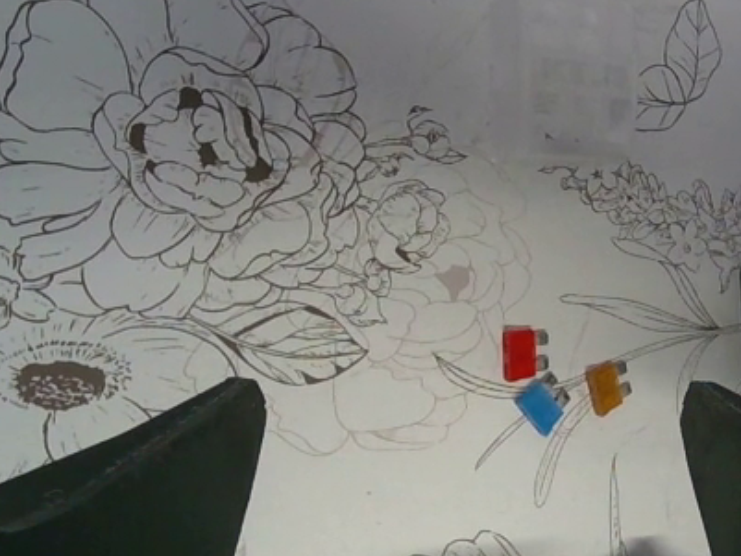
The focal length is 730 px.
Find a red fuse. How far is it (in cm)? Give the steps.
Pixel: (525, 361)
Edge pixels: (525, 327), (525, 377)
Size in pixels = 377 − 327 = 50 px
Physical size ≈ 1.9 cm
Distance = focal length × physical size ÷ size in pixels = 730 × 1.9 ÷ 50 = 27.7 cm
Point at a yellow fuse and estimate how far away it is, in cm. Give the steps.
Pixel: (603, 377)
Edge pixels: (603, 362), (613, 407)
Size in pixels = √((613 − 603)² + (407 − 362)²) = 46 px
Physical size ≈ 1.9 cm
Distance = focal length × physical size ÷ size in pixels = 730 × 1.9 ÷ 46 = 30.2 cm
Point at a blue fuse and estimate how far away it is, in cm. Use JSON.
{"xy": [542, 401], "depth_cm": 28.1}
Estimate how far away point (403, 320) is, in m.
0.256
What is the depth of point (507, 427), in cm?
27.8
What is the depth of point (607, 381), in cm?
29.2
